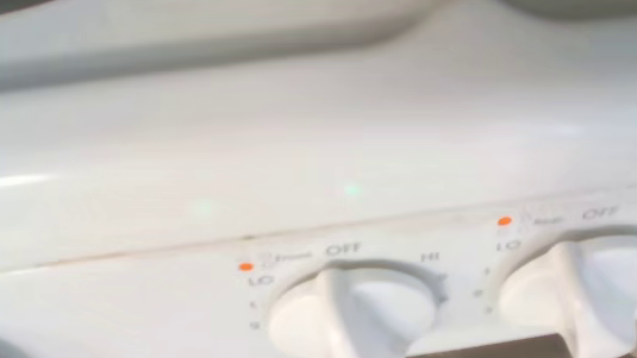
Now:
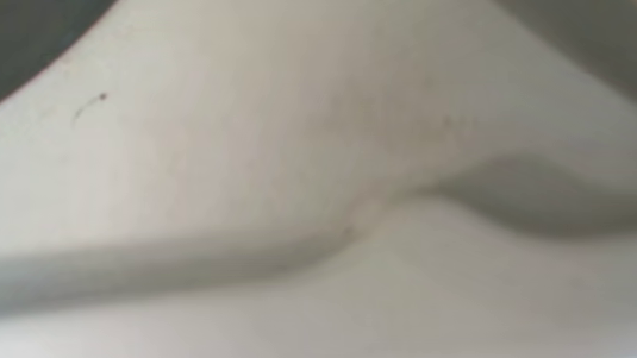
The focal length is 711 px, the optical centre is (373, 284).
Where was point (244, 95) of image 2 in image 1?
out of view
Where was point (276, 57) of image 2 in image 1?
out of view
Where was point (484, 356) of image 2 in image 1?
[504, 103]
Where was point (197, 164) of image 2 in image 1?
out of view
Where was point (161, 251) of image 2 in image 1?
[283, 40]
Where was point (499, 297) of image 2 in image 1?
[516, 62]
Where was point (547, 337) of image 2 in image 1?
[547, 90]
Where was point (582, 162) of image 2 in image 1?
out of view
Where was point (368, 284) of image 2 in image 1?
[427, 53]
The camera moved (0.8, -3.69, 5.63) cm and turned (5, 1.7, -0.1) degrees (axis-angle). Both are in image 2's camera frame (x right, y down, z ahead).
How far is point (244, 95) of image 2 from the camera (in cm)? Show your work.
Match in image 1: out of view, so can't triangulate
Depth ~ 11.6 cm
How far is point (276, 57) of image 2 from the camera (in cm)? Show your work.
Match in image 1: out of view, so can't triangulate
Depth ~ 11.7 cm
